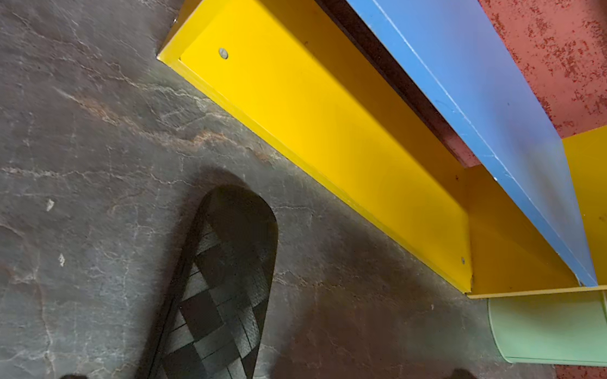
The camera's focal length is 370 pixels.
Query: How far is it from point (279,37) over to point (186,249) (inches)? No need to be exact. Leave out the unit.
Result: 9
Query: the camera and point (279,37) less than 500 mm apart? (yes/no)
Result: yes
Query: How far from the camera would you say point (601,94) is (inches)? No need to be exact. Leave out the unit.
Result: 23
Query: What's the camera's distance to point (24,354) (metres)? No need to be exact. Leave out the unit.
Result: 0.17
